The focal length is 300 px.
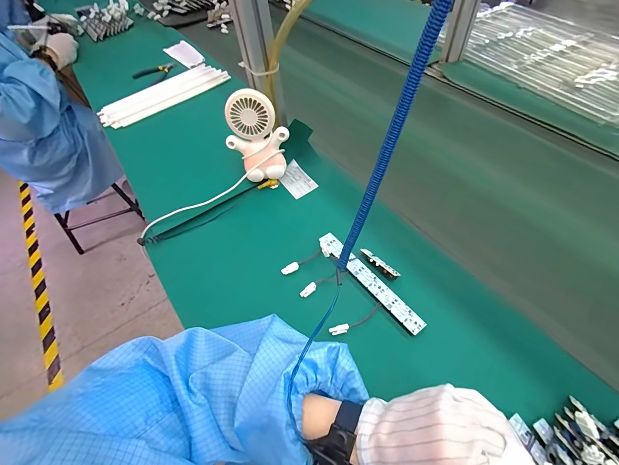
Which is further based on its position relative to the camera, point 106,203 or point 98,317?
point 106,203

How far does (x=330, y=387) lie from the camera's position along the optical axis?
318 millimetres

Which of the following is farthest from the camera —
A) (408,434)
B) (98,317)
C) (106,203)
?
(106,203)

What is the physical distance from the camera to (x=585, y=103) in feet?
2.048

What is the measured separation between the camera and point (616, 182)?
1.949ft

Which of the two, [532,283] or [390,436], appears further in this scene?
[532,283]

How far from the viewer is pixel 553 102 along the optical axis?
0.651 metres

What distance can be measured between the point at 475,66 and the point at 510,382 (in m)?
0.734

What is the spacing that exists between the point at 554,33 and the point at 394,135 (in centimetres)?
97.4

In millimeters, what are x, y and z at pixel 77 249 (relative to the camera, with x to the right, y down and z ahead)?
(-1173, 86, 1512)

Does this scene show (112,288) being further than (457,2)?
Yes

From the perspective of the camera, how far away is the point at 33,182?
44.72 inches

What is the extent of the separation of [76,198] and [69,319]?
20.84 inches

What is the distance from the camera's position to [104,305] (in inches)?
53.42

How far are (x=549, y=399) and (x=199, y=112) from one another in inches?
32.54

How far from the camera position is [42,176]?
1.157 m

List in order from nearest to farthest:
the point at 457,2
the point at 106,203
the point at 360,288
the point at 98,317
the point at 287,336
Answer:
the point at 287,336, the point at 360,288, the point at 457,2, the point at 98,317, the point at 106,203

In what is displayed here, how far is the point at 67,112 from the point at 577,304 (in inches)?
65.77

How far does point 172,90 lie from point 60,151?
0.642m

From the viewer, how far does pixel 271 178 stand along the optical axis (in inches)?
22.06

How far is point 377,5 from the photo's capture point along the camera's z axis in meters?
0.841

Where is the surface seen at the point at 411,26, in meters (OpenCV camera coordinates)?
(0.294, -0.595, 0.865)

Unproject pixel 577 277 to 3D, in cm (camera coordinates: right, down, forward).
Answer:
(58.0, 9.7, 64.9)
